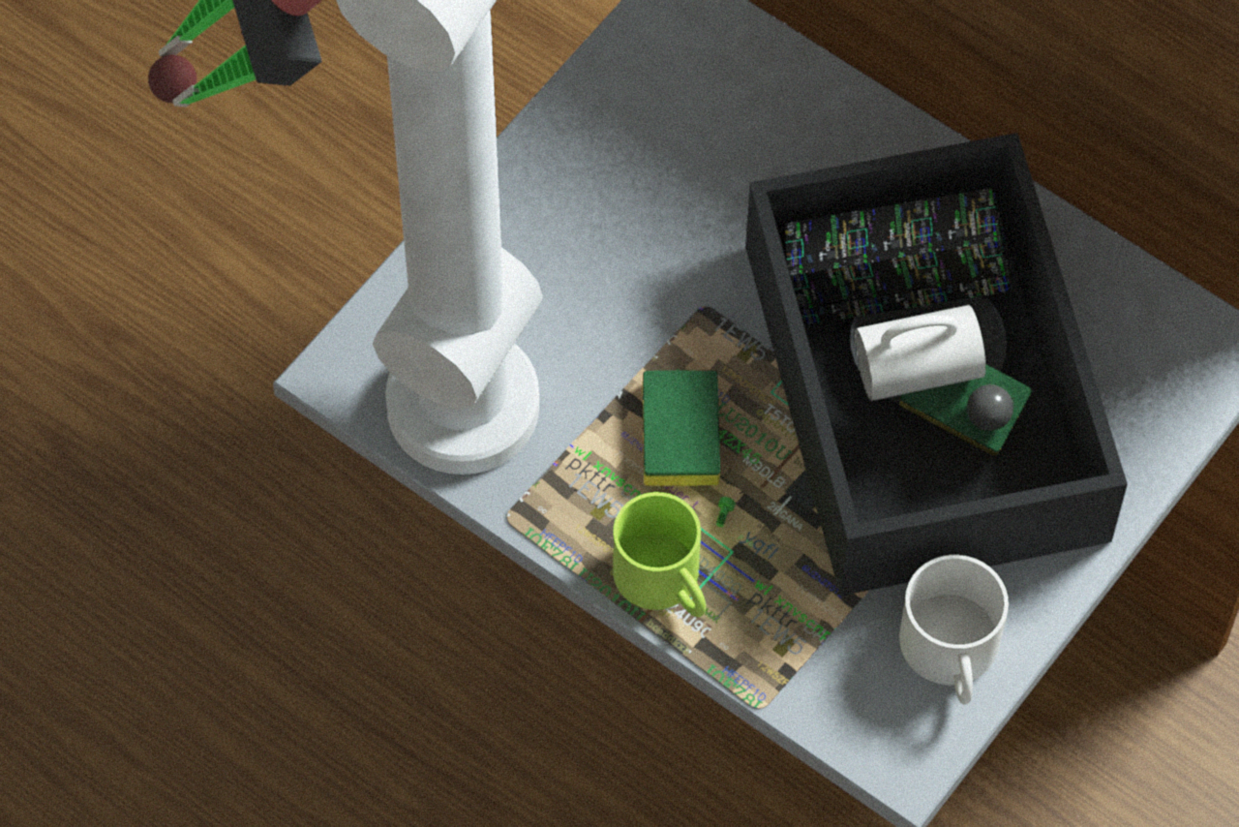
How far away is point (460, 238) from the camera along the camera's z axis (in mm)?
3340

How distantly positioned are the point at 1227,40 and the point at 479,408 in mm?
761

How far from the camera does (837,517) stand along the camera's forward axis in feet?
11.599

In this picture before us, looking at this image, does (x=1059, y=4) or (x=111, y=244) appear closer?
(x=1059, y=4)

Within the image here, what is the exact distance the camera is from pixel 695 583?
11.596 ft

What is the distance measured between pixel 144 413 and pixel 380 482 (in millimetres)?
296

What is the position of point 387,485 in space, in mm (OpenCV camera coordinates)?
(-272, 85, 4596)

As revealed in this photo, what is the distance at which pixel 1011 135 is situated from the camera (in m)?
3.701

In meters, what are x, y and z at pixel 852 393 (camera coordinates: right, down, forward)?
(0.220, -0.019, 3.704)

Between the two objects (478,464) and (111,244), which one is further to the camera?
(111,244)

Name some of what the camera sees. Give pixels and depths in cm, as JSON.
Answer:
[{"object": "sponge", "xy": [680, 428], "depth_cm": 365.8}, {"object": "box", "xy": [897, 257], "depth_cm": 364.0}]

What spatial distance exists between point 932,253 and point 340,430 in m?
0.580

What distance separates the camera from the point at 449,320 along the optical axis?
11.358 ft

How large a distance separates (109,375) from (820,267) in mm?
1287

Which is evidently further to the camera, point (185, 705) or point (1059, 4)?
point (185, 705)

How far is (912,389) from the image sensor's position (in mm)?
3586

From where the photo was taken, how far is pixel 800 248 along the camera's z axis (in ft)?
12.055

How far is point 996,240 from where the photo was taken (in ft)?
11.891
